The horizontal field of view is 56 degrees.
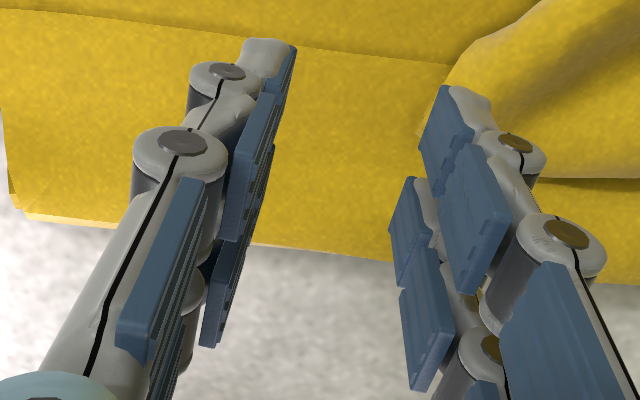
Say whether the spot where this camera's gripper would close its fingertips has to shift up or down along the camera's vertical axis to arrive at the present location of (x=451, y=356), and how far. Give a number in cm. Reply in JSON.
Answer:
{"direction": "down", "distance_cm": 3.8}

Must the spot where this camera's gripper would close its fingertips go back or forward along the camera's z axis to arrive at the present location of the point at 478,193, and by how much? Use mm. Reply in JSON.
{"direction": "back", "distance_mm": 37}

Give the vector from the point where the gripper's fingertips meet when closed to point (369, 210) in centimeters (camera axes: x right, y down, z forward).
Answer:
(1.6, 1.0, 12.6)

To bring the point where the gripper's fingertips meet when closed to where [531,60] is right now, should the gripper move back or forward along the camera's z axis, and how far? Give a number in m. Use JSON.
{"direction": "forward", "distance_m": 0.078}

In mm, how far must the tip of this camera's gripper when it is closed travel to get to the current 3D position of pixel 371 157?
127

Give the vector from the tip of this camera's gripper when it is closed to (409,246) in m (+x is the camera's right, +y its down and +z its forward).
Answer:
(0.017, 0.017, 0.004)

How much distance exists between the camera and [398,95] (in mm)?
260

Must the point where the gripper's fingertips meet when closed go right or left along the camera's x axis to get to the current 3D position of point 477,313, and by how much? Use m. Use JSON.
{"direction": "right", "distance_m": 0.027}

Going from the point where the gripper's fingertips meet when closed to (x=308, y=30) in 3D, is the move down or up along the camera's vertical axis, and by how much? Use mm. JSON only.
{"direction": "up", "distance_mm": 66}

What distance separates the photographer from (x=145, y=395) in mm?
67

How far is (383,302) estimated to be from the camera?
334 millimetres

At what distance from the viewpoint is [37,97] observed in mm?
265

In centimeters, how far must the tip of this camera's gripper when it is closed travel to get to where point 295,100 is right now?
12.2

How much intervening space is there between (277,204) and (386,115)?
6.4 centimetres

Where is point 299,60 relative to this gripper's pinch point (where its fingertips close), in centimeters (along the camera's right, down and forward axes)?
(-1.5, -5.4, 10.6)

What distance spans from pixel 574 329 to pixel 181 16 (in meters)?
0.21

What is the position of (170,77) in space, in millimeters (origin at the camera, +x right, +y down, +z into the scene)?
(-65, -53, 260)

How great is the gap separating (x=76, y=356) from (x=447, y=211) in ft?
0.28

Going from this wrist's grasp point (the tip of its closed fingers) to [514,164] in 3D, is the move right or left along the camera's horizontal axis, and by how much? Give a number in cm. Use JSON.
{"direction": "right", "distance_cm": 3.4}

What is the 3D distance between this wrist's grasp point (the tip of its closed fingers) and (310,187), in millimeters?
127
